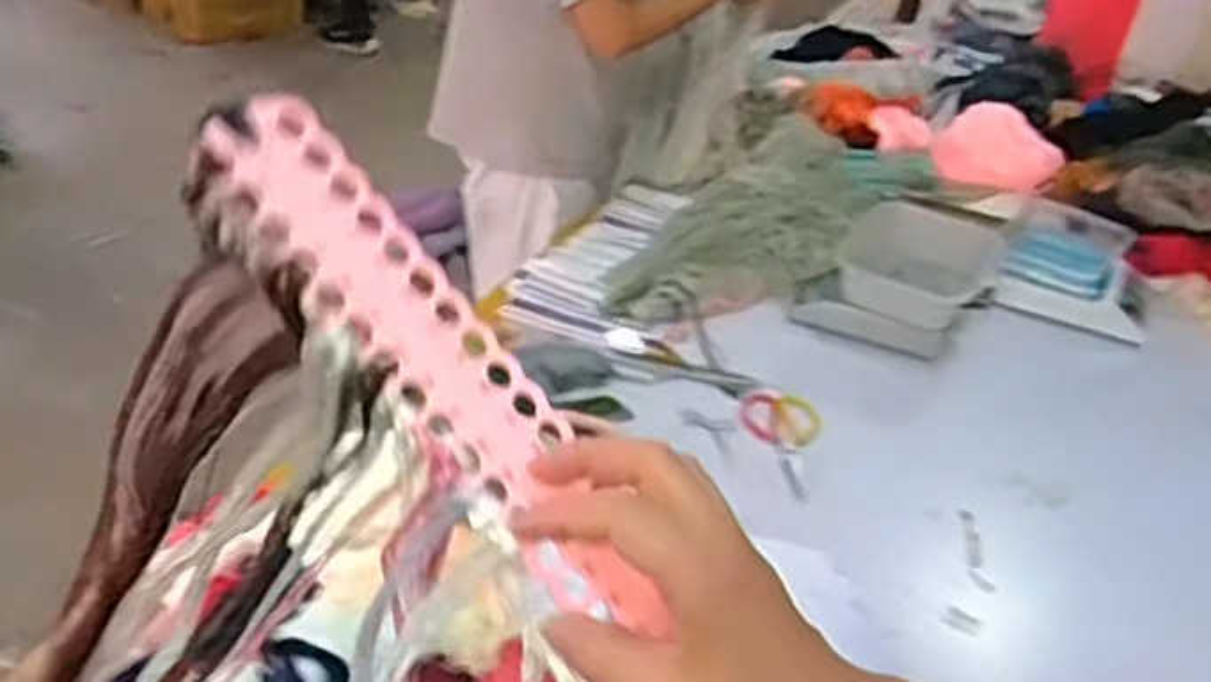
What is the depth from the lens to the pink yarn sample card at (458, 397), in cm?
45.3
